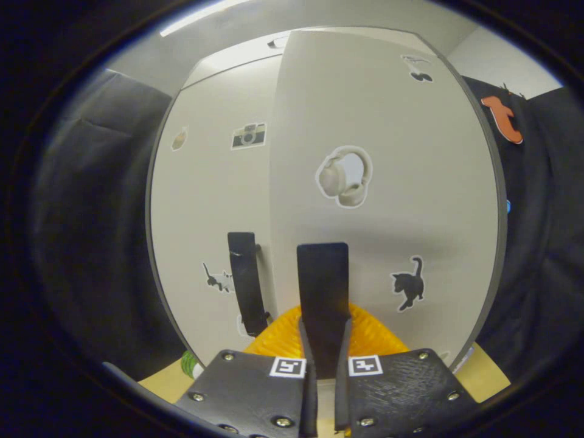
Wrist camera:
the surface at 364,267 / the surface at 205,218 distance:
19.5 cm
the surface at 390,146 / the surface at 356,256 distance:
11.8 cm
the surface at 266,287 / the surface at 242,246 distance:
7.1 cm
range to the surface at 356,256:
16.2 cm
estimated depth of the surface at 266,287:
20.4 cm
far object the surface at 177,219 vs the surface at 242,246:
the surface at 177,219
